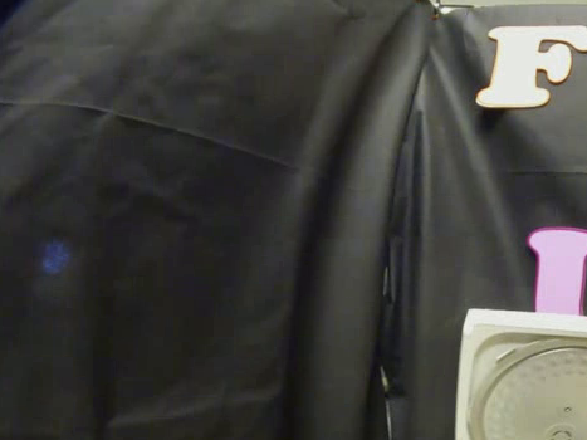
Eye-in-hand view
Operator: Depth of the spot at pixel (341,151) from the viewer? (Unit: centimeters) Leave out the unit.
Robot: 78.2
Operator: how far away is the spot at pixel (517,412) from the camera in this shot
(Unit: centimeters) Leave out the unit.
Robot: 31.5
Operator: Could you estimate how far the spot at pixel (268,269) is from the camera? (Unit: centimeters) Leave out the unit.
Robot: 62.2
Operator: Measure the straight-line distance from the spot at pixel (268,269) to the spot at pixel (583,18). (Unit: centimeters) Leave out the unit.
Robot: 101.5
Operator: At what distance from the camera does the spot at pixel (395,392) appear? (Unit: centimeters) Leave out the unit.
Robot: 78.4
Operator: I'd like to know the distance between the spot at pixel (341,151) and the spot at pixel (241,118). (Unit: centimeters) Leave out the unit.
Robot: 27.0
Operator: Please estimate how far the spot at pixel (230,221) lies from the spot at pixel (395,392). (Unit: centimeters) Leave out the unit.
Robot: 55.7
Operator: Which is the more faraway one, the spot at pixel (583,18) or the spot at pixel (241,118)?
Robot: spot at pixel (583,18)
